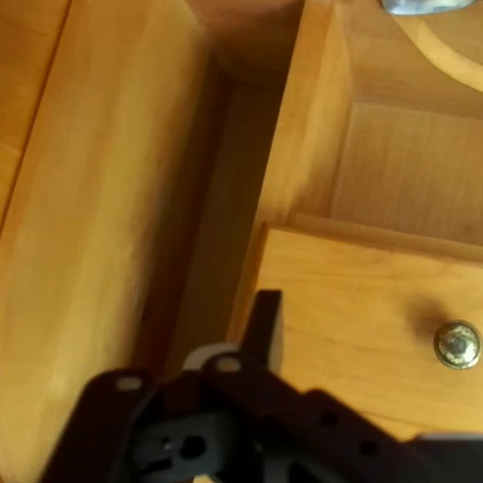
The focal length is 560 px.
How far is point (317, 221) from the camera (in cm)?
29.1
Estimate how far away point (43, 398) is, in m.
0.287
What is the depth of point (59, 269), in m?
0.282
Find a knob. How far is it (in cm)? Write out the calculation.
Pixel: (458, 345)
Edges: (457, 320), (457, 369)
Size in pixels = 369 - 320 = 49 px
Actual size ≈ 2.1 cm
Distance from the camera = focal length · actual size / size in pixels = 560 · 2.1 / 49 = 24.0 cm
